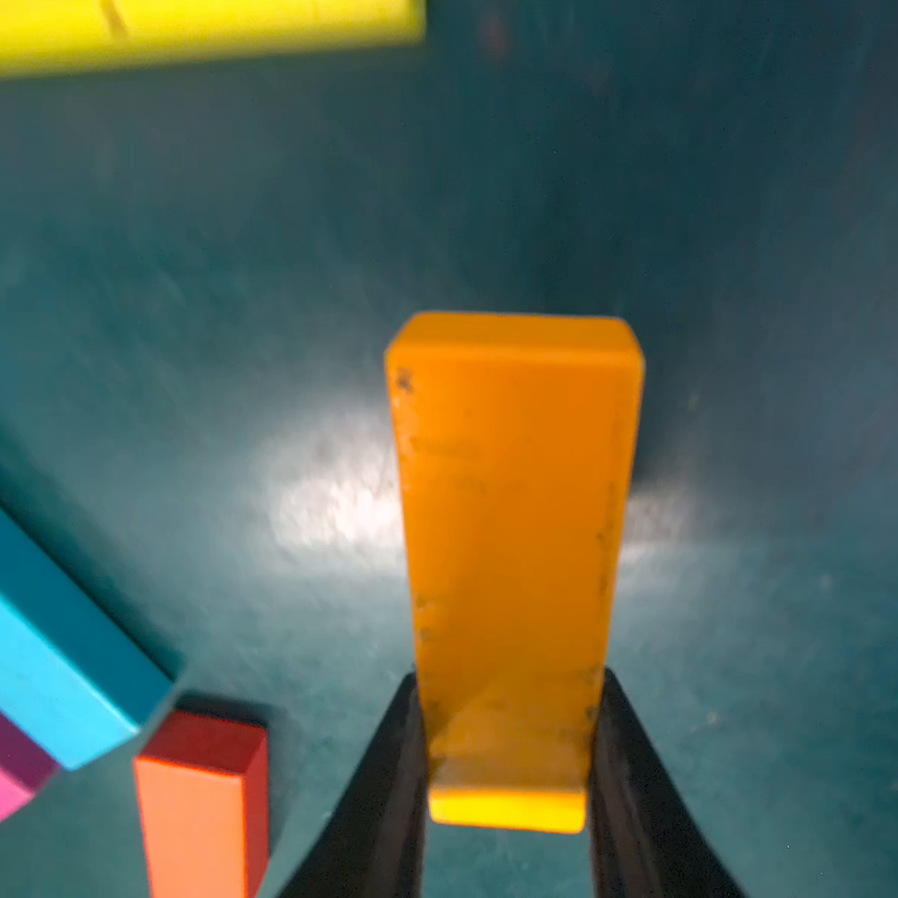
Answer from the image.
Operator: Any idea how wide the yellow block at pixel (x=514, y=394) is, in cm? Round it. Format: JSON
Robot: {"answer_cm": 3}
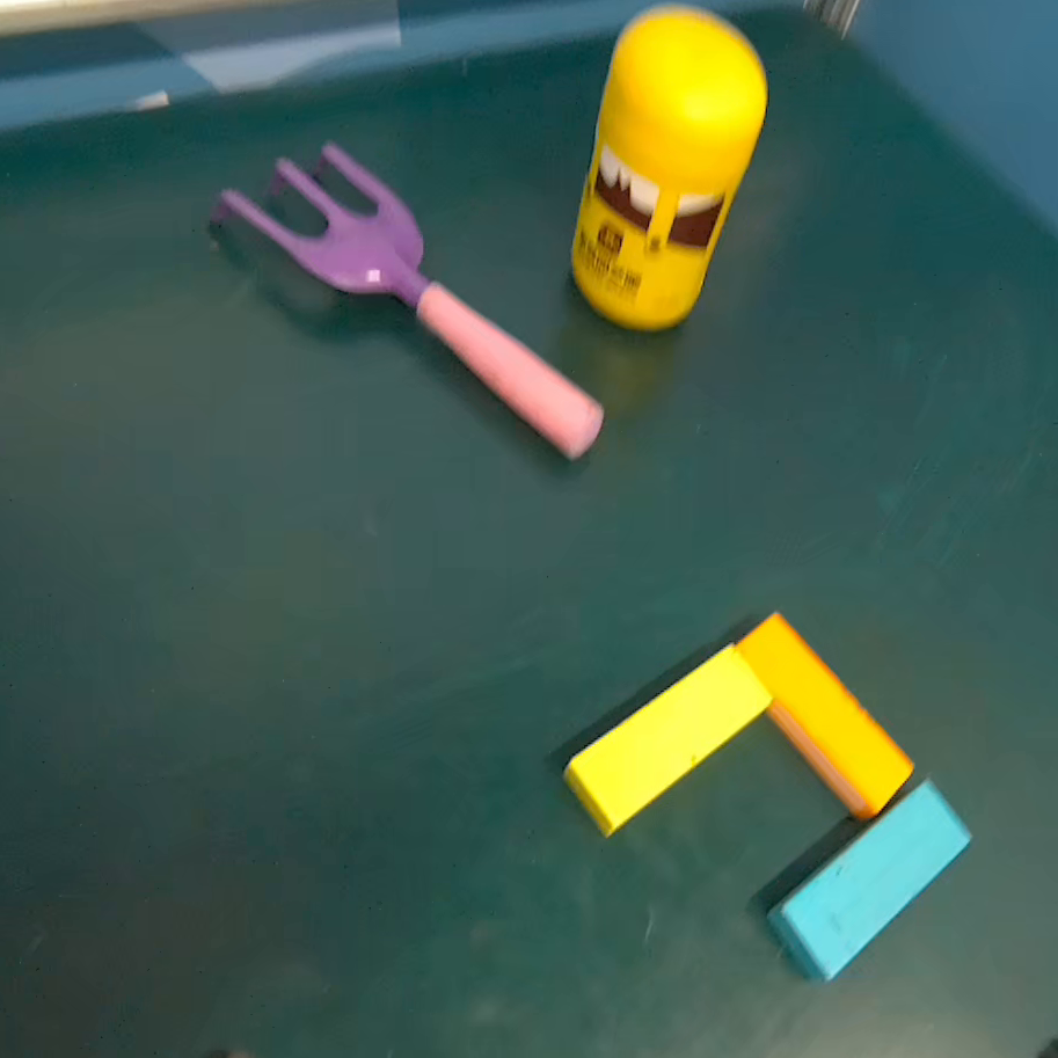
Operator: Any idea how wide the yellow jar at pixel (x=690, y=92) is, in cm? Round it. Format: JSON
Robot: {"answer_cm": 6}
